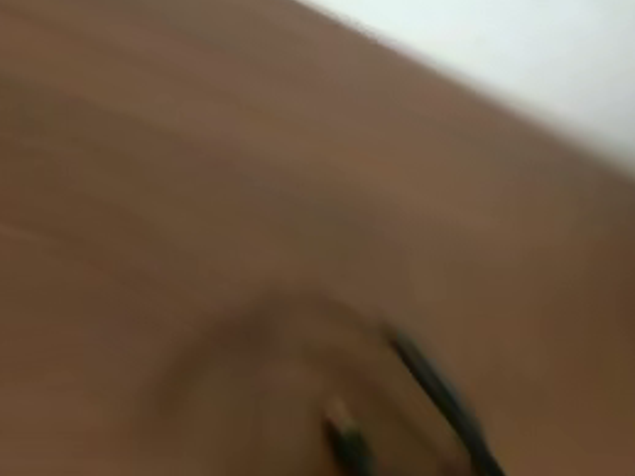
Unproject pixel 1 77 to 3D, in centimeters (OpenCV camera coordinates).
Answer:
(-15.0, -7.6, 36.4)

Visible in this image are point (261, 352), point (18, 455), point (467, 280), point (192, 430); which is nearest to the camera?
point (18, 455)

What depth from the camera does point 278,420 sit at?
0.388 m

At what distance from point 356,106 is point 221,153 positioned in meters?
0.140

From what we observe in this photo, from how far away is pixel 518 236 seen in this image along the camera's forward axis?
0.615 meters

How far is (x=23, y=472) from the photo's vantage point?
0.295m

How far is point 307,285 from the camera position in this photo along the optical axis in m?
0.441

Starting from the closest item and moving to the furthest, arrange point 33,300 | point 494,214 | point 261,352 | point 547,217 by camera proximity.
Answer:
point 33,300 → point 261,352 → point 494,214 → point 547,217

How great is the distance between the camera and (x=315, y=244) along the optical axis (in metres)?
0.459

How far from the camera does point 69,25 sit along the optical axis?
1.331 feet

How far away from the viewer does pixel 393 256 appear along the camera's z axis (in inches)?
19.83

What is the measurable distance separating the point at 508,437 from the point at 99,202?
29.2 centimetres

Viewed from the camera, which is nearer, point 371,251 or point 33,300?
point 33,300

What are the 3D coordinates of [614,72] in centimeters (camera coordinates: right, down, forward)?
(23.9, -13.5, 67.1)

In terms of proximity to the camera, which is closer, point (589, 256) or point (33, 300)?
point (33, 300)

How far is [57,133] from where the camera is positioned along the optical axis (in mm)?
372

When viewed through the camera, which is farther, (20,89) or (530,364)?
(530,364)

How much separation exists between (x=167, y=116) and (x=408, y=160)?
0.648 ft

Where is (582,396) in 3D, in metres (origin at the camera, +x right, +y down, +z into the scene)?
(0.184, 0.111, 0.579)

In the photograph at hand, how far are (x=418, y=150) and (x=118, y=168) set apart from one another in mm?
252

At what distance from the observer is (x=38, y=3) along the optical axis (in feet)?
1.306

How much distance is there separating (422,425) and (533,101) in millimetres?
350

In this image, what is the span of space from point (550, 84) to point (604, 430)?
0.278 meters
